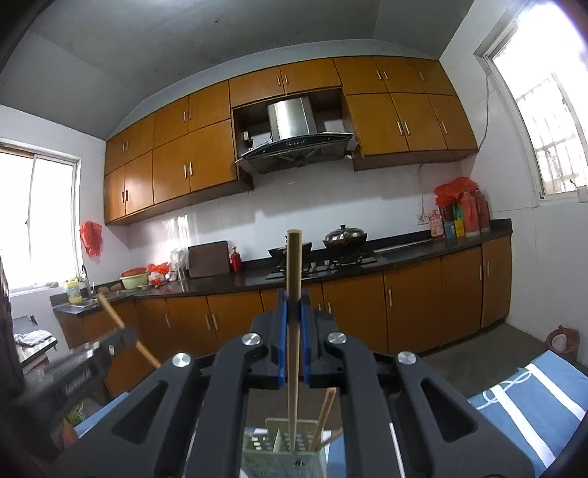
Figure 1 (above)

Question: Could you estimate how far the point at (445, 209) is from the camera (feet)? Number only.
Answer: 5.3

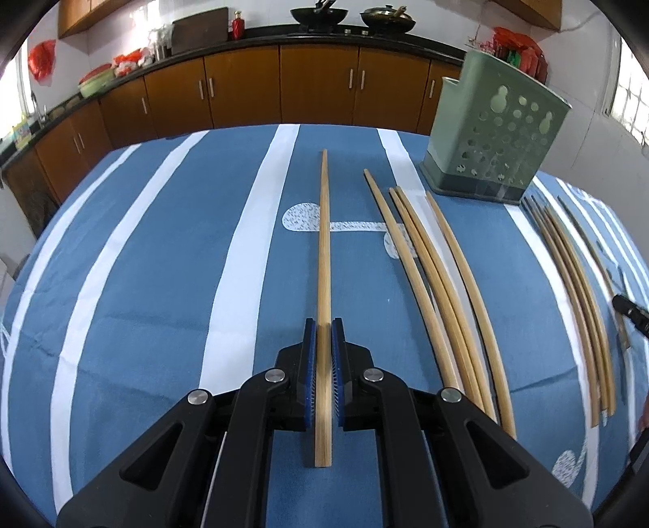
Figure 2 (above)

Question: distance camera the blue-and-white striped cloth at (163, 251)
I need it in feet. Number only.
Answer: 0.5

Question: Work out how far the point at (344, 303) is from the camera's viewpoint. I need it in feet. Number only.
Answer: 0.5

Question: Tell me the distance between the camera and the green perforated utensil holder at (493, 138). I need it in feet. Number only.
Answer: 0.5

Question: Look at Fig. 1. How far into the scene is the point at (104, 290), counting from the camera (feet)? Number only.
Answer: 5.1

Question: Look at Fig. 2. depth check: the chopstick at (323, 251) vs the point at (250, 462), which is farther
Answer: chopstick at (323, 251)

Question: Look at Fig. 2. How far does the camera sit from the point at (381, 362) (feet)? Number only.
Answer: 0.4

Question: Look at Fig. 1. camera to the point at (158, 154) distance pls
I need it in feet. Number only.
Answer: 5.4

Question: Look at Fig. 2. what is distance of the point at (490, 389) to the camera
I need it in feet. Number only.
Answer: 0.4

